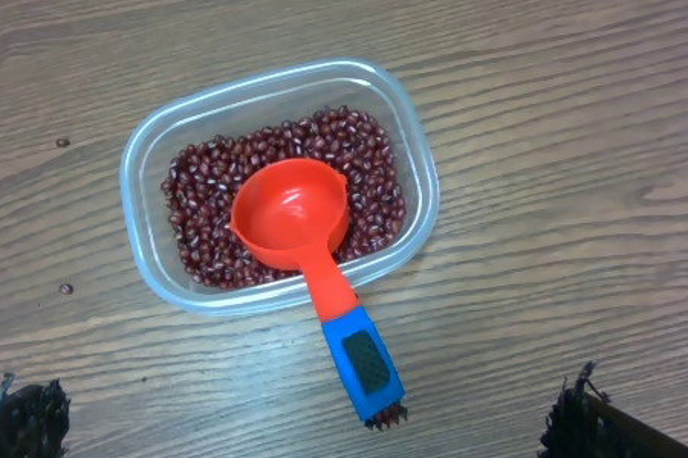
How far forward is the tub at (141,209), measured from the fingertips along where the gripper points, in cm? 17.0
How big is the sideways gap from the hand to the tub at (141,209), and which way, in cm? Positive means right. -9.1
Is the red scoop at (291,209) still farther away than 27 cm along the line the tool tip is pointing? (yes/no) No
